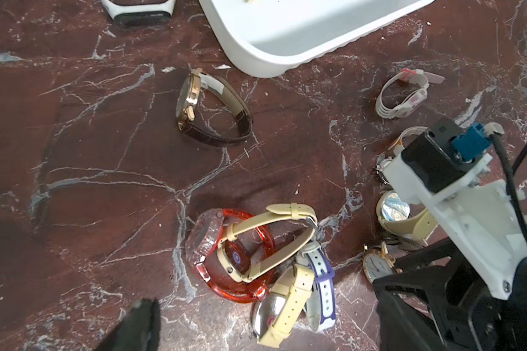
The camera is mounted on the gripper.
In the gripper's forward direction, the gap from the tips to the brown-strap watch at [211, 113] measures 19.4 centimeters.
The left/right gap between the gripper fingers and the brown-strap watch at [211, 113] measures 5.2 centimeters left.
